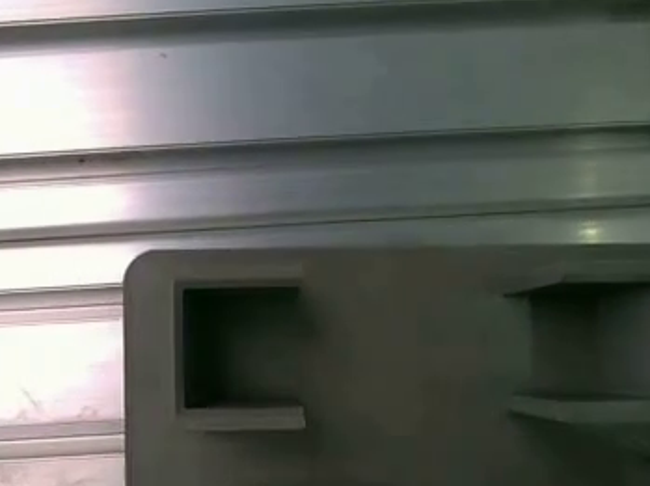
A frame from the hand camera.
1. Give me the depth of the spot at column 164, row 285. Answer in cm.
The depth is 17.1 cm.
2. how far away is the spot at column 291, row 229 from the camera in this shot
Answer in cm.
Estimated at 22.0 cm.
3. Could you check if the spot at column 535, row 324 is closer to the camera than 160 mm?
No.
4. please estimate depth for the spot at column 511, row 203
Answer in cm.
The depth is 22.9 cm.
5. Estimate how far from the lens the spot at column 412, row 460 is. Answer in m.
The camera is 0.208 m from the spot at column 412, row 460.
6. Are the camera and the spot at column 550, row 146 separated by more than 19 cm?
Yes.
